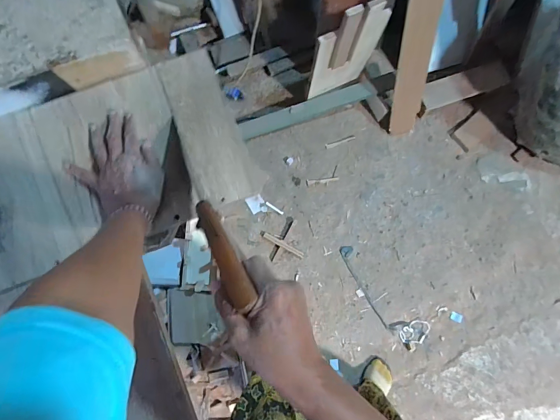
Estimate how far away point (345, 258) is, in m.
1.179
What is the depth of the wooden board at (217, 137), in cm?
45.4
